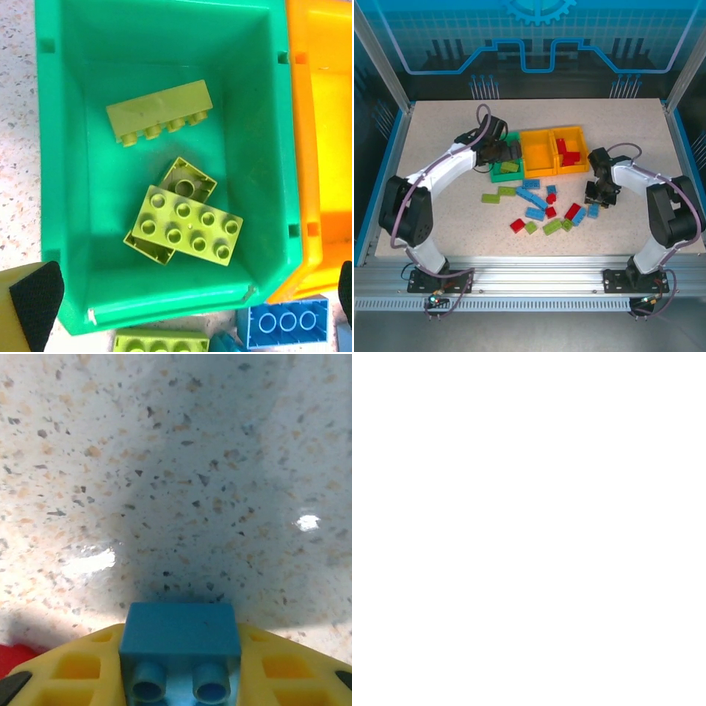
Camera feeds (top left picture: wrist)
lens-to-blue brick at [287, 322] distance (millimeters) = 207
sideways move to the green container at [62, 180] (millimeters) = left: 58
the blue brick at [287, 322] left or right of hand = right
